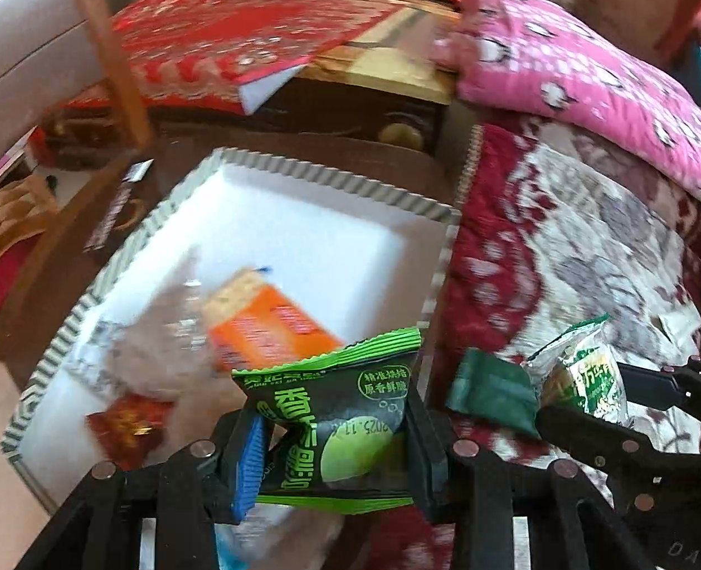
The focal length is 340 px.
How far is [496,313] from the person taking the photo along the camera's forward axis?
264 mm

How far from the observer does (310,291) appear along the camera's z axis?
24.6 centimetres

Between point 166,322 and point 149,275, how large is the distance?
0.388ft

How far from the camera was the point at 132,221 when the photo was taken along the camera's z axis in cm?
28.5

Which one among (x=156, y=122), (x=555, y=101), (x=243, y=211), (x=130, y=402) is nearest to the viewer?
(x=130, y=402)

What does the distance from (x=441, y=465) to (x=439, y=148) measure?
0.560m

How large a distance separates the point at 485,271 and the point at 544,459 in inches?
6.46

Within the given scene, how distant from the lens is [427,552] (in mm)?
167

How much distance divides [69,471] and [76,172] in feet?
4.384

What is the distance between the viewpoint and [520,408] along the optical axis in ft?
0.695

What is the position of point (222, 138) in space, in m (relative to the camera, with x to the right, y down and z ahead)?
(-0.151, -0.177, 0.363)

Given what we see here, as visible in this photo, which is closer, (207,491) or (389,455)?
(207,491)

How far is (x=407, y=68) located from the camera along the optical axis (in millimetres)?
475

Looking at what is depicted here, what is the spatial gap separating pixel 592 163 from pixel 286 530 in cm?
53.7

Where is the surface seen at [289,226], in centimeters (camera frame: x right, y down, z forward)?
(-5.0, -4.9, 27.8)

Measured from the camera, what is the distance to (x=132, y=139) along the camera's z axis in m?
0.345

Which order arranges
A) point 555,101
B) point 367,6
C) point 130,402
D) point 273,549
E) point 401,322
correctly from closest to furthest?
point 273,549 → point 130,402 → point 401,322 → point 555,101 → point 367,6

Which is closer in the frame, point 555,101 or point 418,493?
point 418,493

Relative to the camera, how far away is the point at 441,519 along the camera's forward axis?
65 millimetres

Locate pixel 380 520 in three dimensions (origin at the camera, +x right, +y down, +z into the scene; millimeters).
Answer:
(21, 153, 184)

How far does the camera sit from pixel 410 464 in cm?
8.6

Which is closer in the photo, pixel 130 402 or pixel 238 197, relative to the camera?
pixel 130 402

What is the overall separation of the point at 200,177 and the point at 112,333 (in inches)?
6.25
